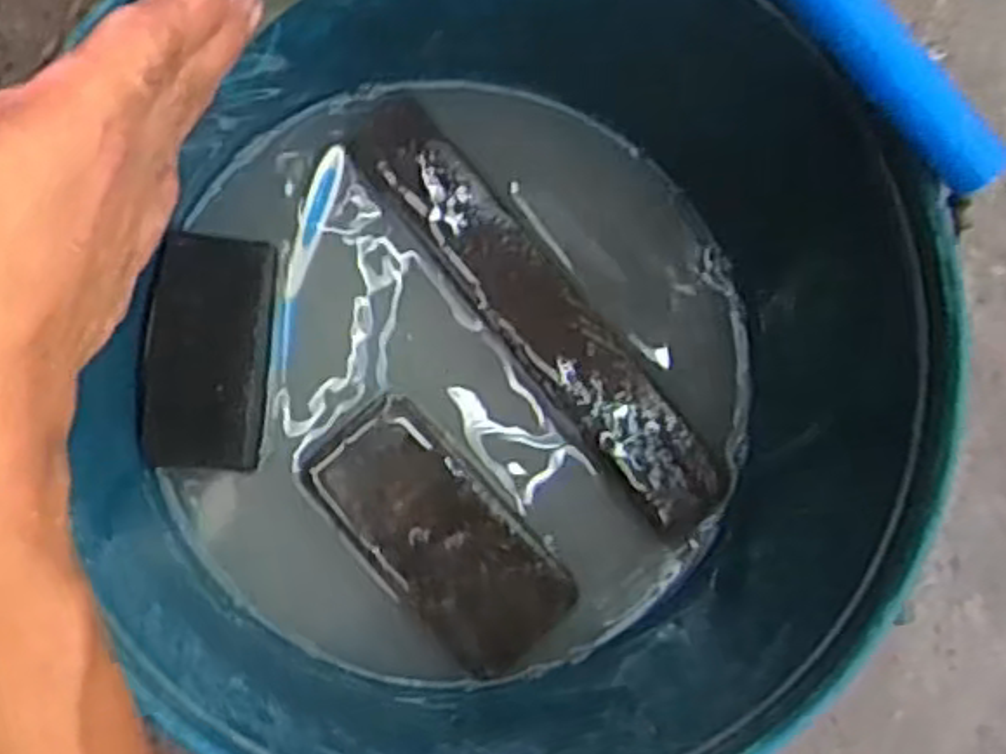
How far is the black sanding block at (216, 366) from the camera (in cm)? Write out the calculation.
Opposite edges: (213, 235), (195, 469)
Real span: about 10.1 cm
Span in pixels = sqrt((213 - 195)^2 + (469 - 235)^2) = 235 px
Focal length: about 1060 px
Depth = focal length * real span / span in pixels = 1060 * 10.1 / 235 = 45.6 cm
